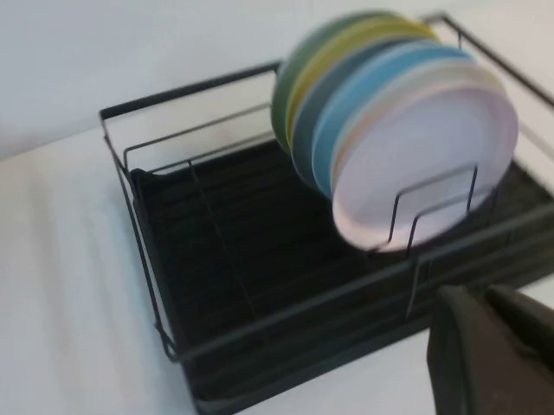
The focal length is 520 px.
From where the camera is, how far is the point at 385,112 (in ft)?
1.310

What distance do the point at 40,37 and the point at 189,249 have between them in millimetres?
296

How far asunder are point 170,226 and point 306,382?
0.232 metres

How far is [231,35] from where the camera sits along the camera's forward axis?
0.679m

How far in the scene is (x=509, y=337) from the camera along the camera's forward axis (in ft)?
0.286

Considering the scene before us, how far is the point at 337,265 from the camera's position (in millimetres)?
514

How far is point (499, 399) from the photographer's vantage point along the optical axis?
2.54 inches

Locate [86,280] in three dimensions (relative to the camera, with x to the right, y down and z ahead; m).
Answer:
(-0.197, 0.071, 0.564)

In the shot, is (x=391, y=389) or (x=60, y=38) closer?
(x=391, y=389)

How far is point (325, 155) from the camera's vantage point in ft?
1.427

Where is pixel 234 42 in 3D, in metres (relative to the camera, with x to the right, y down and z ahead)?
(-0.049, -0.225, 0.688)

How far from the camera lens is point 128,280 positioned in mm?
555

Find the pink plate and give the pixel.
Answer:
(424, 147)

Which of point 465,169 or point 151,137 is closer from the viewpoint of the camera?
point 465,169

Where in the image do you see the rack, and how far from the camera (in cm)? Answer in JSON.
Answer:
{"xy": [226, 251], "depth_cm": 54.5}

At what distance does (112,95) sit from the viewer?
67.8cm

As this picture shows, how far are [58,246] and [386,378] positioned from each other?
0.387 metres

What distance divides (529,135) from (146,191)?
44.3 cm
